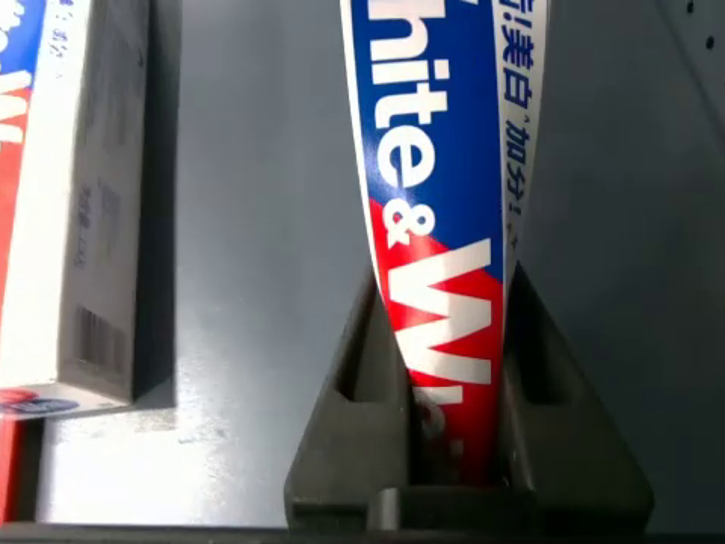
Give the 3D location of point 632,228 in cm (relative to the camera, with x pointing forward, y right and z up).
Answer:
(21.4, 11.8, 1.9)

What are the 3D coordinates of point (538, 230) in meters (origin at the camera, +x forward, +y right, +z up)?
(0.211, 0.075, 0.018)

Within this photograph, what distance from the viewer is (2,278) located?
13.9 cm

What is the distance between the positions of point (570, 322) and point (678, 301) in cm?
5.1

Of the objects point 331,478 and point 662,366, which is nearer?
point 331,478

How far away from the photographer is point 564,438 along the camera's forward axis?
74mm

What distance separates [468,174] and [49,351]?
11.8 cm

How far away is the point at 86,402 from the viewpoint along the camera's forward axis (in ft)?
0.529

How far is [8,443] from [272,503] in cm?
8.4

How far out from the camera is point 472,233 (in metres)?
0.075

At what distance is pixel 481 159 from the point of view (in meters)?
0.072

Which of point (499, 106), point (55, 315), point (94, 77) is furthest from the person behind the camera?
point (94, 77)

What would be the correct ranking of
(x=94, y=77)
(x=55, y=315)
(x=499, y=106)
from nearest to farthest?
(x=499, y=106) < (x=55, y=315) < (x=94, y=77)

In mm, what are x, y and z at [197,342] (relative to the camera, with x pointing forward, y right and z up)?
(181, -58, -25)

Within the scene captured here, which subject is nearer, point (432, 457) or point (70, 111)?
point (432, 457)

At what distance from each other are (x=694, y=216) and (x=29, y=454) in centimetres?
27.2

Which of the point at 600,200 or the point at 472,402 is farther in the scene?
the point at 600,200

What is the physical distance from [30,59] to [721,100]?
0.277 m

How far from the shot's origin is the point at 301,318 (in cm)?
18.5

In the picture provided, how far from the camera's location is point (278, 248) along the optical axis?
0.644ft

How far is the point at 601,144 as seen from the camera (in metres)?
0.232

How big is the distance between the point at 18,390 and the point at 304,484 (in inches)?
4.18

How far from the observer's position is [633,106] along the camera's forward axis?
0.241 metres
